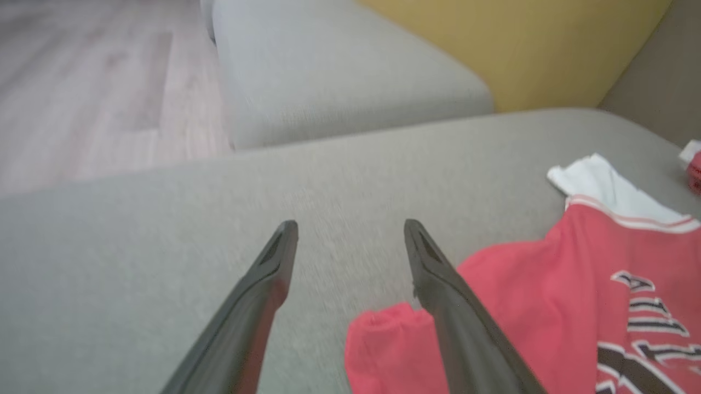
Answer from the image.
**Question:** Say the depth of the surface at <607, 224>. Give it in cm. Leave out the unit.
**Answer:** 23.5

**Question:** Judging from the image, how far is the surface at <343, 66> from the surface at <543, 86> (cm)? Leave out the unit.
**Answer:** 44.4

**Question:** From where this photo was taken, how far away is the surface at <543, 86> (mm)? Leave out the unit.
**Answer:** 576

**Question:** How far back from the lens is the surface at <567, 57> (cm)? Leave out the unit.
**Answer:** 52.8

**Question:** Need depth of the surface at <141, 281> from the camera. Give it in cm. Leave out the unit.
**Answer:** 19.4

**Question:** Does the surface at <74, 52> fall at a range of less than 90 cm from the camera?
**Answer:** No.

